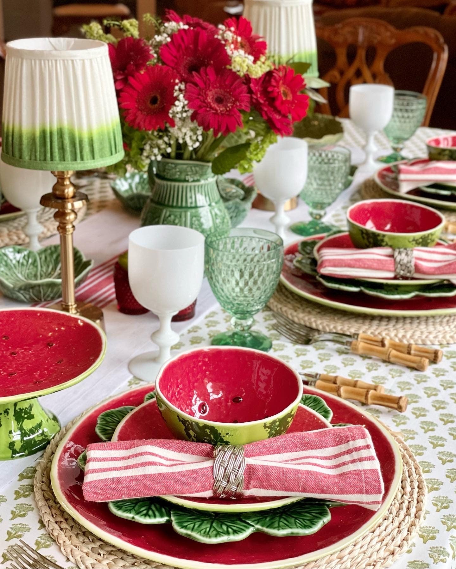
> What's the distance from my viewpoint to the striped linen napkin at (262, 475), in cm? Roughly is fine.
102cm.
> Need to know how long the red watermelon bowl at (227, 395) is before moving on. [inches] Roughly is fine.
6in.
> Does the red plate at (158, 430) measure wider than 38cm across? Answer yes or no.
No.
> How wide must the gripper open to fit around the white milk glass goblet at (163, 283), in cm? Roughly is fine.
8cm.
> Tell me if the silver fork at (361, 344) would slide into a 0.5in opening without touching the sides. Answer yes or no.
No.
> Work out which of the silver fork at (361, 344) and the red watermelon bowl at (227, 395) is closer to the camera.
The red watermelon bowl.
